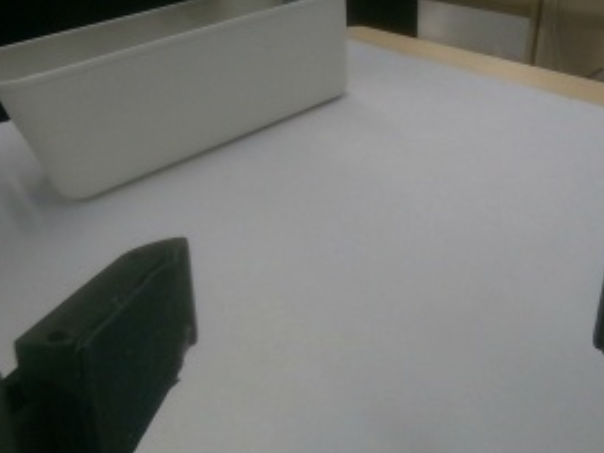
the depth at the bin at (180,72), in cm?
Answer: Its depth is about 35.9cm.
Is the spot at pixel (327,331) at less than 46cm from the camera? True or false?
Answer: True
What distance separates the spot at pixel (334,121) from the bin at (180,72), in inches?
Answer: Somewhere around 5.2in.
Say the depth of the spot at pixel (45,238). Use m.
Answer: The camera is 0.340m from the spot at pixel (45,238).
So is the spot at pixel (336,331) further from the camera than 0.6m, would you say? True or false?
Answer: False
